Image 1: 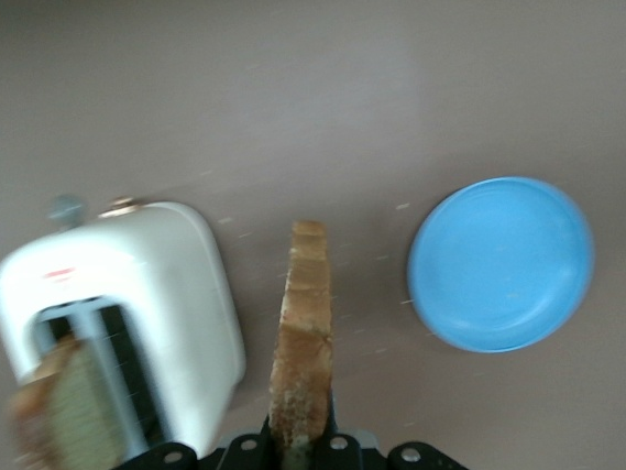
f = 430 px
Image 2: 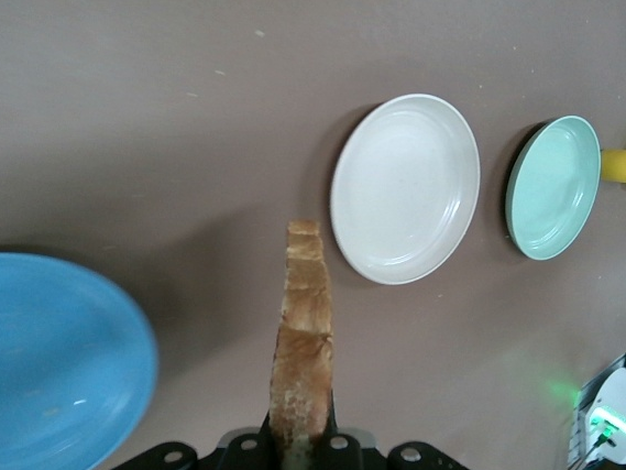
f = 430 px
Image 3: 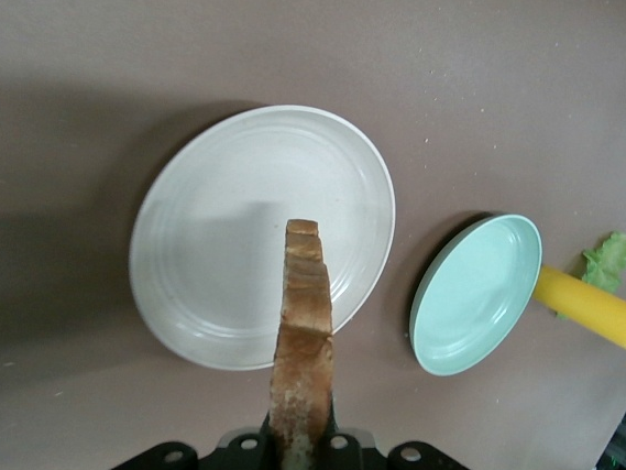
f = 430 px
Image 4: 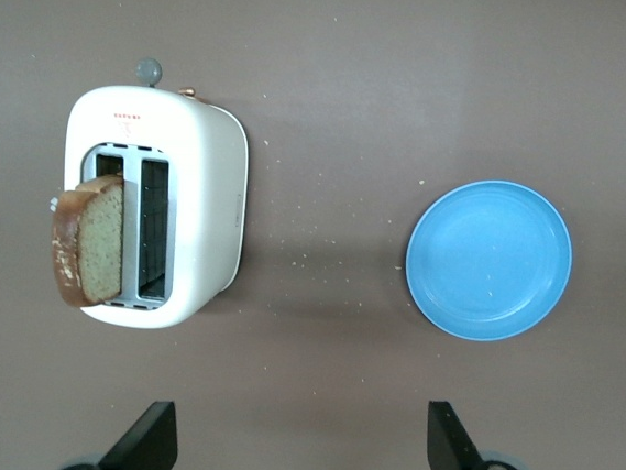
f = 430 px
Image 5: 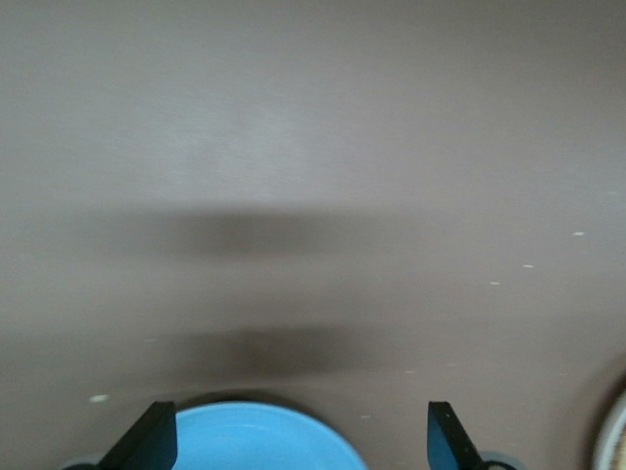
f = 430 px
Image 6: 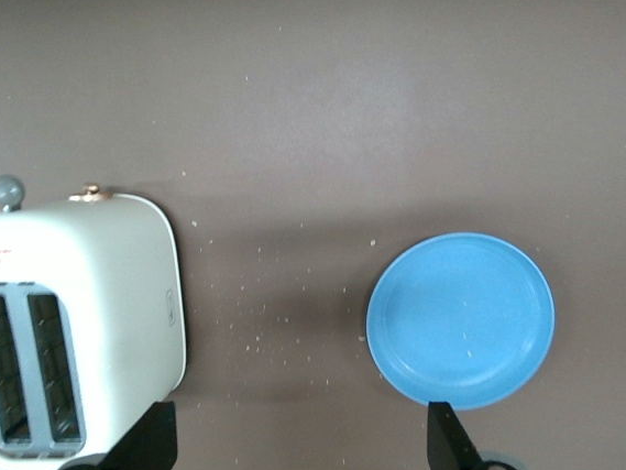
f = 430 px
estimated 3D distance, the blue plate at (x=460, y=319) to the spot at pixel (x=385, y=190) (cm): 16
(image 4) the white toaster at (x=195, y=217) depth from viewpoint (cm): 39
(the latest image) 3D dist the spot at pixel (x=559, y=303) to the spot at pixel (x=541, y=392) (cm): 11
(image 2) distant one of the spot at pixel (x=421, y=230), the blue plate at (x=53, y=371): spot at pixel (x=421, y=230)
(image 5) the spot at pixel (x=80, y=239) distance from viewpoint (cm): 26
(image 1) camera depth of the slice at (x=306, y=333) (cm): 14
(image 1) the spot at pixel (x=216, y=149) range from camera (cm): 46
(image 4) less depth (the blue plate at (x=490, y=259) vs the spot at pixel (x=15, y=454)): blue plate at (x=490, y=259)
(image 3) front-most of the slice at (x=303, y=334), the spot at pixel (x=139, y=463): spot at pixel (x=139, y=463)
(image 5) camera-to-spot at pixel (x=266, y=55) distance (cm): 27
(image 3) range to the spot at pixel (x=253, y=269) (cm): 32
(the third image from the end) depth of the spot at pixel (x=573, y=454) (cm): 56
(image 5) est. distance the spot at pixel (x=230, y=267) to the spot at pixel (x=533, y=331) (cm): 23
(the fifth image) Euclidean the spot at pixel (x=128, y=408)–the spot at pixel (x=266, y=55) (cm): 24
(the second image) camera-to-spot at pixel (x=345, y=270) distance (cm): 46
